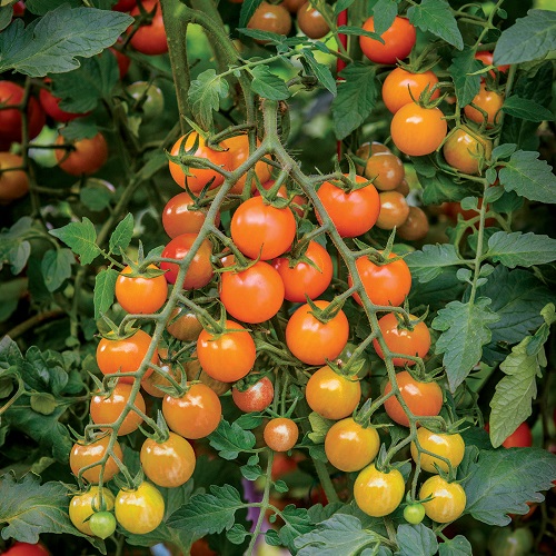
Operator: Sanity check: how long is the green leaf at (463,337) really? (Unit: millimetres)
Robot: 44mm.
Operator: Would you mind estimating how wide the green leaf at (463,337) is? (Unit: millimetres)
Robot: 26mm.
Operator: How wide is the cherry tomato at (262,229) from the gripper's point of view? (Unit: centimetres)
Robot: 2.8cm.
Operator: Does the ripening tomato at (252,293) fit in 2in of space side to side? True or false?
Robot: True.
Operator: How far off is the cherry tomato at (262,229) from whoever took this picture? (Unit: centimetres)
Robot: 55.5cm.
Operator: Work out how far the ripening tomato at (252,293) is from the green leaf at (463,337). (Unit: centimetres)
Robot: 10.3cm.
